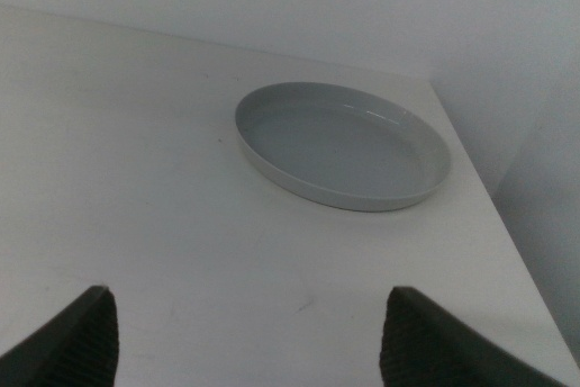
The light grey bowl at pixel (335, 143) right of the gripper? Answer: Yes.
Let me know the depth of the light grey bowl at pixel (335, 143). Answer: Close to 0.452 m.
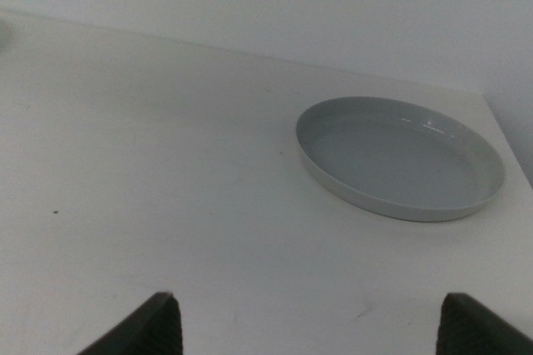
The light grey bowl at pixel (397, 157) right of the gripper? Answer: Yes.
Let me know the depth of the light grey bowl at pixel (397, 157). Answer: Close to 0.450 m.
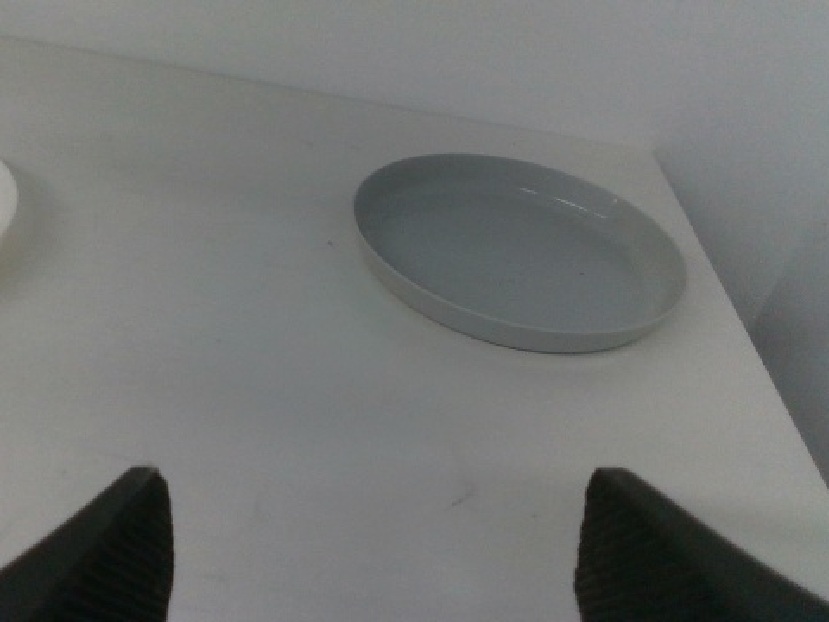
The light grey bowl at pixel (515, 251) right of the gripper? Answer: Yes.
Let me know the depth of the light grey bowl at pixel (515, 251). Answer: Close to 0.450 m.
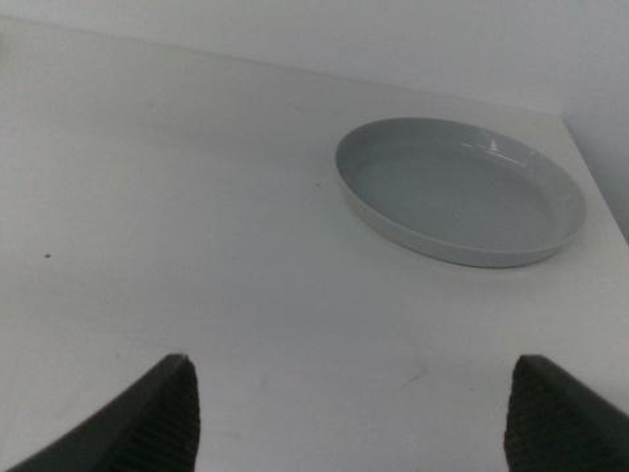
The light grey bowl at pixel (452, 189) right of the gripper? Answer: Yes.
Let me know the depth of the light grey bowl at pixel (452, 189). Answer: Close to 0.452 m.
